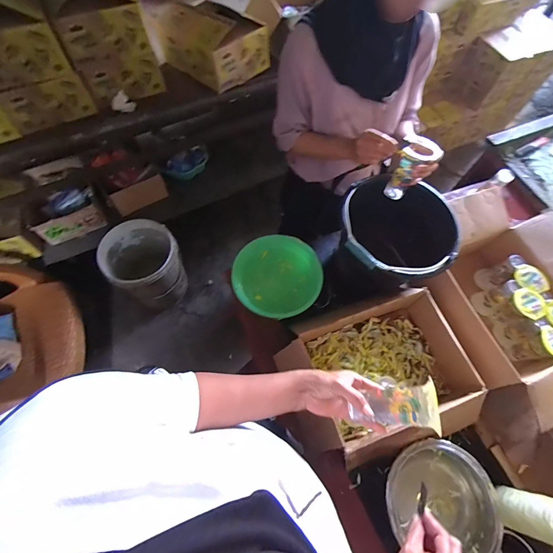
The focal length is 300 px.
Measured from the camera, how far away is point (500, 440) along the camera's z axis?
0.723 m

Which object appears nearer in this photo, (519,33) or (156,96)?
(156,96)

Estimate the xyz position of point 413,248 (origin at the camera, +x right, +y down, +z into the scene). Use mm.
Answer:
(419, -86, 918)

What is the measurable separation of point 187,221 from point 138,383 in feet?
4.384

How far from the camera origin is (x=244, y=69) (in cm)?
106.3

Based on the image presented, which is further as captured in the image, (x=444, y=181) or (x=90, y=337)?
(x=444, y=181)

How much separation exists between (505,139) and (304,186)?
0.702 meters

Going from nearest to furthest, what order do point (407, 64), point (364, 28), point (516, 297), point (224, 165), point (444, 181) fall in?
1. point (364, 28)
2. point (407, 64)
3. point (516, 297)
4. point (224, 165)
5. point (444, 181)

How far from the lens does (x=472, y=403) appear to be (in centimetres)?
65.0

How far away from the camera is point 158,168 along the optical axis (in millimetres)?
1319

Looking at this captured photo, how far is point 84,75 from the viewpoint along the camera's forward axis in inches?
36.08

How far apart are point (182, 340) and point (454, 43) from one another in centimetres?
199.4

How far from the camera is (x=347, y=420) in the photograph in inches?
26.61

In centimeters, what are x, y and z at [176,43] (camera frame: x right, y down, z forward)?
(-34.9, -81.3, 104.9)

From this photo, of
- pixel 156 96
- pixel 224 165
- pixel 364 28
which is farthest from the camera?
pixel 224 165

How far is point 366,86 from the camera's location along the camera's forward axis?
0.666 metres

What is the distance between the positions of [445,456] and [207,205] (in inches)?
55.99

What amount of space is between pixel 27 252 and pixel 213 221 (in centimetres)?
80.7

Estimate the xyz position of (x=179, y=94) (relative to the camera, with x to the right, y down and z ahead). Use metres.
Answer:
(-0.363, -0.681, 1.127)

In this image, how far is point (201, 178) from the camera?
58.36 inches

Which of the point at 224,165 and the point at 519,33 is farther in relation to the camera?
the point at 519,33

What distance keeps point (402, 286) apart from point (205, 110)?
3.131 ft

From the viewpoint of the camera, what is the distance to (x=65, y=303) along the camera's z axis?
117.6 cm
